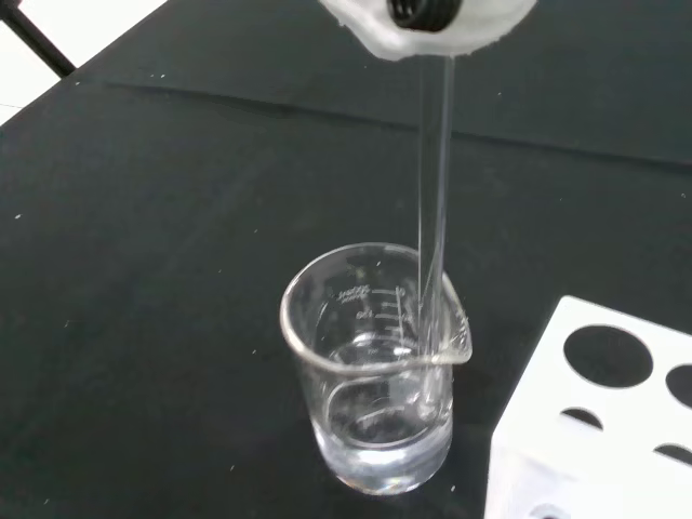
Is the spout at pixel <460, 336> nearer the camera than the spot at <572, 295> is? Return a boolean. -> true
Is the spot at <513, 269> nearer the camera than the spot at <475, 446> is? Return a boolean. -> false
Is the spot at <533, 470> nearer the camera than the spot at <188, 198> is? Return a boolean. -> true
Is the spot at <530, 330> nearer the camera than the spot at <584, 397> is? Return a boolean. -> false
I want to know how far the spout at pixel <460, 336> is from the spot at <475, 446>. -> 92 millimeters
